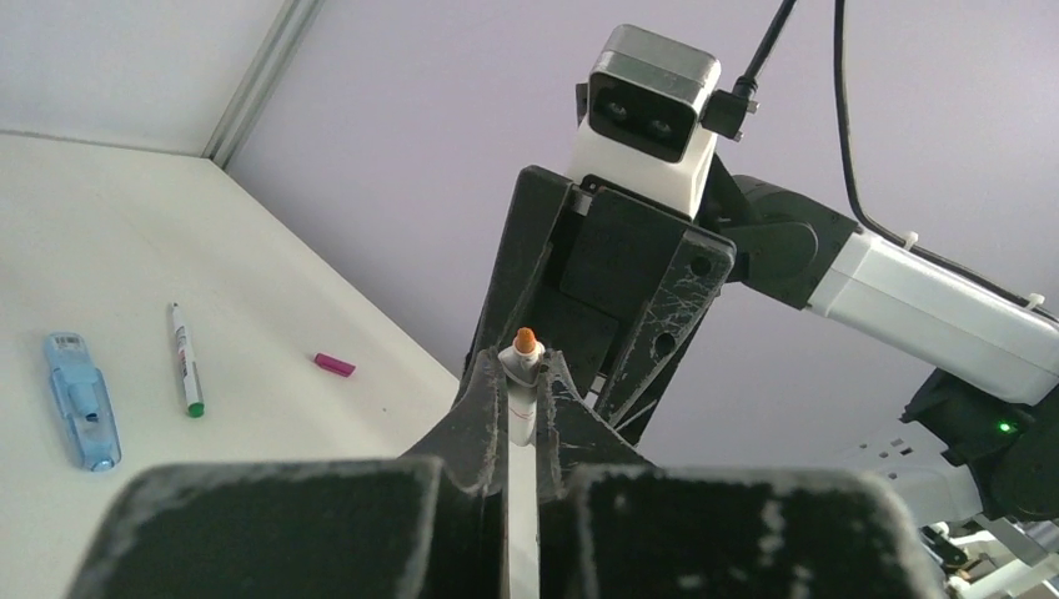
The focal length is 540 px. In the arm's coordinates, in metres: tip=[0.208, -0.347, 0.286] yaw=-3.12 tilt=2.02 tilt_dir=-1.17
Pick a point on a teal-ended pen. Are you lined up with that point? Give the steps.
Teal-ended pen: pixel (185, 352)
Going straight down, the gripper lands: below the picture
Error right in the picture ≈ -0.162 m
Error up in the picture ≈ 0.270 m
Picture right, in the arm's axes = (cos(yaw), sin(yaw)) = (cos(-3.12), sin(-3.12)) = (-1.000, -0.022)
Picture up, in the arm's axes = (-sin(yaw), cos(yaw)) = (0.022, -1.000)
Move = error right × picture right + error up × picture up = -0.162 × (-1.000, -0.022) + 0.270 × (0.022, -1.000) = (0.168, -0.266) m
Target = tip + move = (0.208, -0.347) + (0.168, -0.266) = (0.376, -0.613) m
Length of the move = √(0.168² + (-0.266)²) = 0.315 m
Lined up (within 0.02 m)? 0.315 ≥ 0.02, so no
